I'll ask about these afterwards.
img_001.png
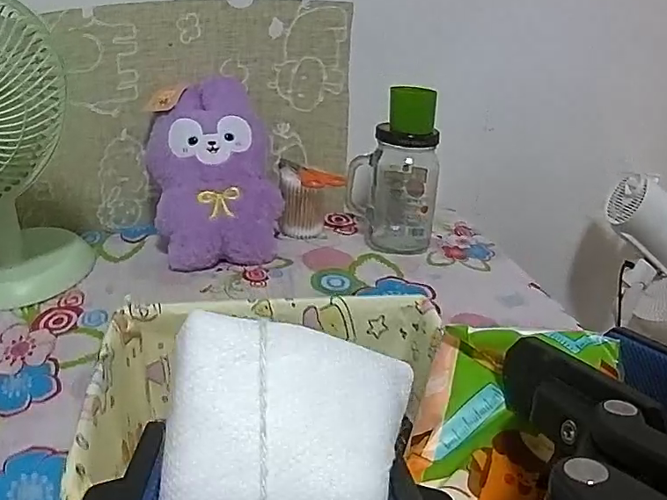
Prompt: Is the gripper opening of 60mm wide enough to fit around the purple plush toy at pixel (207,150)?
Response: No.

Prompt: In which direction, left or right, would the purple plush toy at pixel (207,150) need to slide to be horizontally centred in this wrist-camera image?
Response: Right.

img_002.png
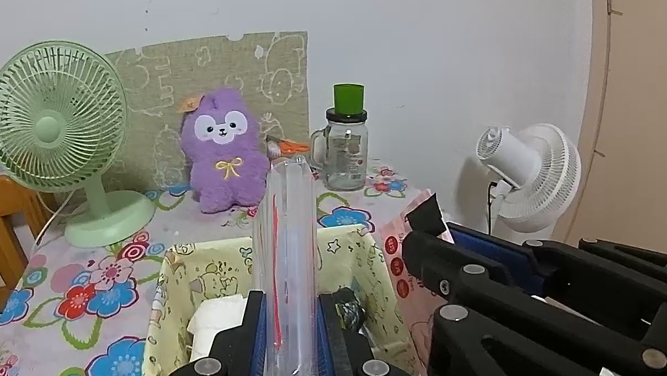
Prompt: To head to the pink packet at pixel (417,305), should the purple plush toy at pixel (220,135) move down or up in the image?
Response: Down.

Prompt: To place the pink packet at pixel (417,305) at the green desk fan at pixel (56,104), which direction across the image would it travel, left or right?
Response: Left.

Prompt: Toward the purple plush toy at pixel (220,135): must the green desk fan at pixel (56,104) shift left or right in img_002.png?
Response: Right.

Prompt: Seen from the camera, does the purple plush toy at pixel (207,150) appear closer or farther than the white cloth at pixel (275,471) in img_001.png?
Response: Farther.

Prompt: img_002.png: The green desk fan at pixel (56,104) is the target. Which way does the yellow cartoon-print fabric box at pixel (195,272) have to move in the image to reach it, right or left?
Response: Left.

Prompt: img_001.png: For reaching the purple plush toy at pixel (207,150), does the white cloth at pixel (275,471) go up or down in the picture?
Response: Up.

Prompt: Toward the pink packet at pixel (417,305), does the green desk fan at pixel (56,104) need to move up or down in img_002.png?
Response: Down.

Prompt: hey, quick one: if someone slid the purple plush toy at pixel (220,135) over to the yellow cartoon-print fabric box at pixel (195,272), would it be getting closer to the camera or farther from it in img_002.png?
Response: Closer.

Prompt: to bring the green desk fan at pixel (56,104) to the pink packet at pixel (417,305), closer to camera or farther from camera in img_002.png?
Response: Closer.

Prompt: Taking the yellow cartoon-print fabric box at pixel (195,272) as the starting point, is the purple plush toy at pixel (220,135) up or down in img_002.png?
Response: Up.

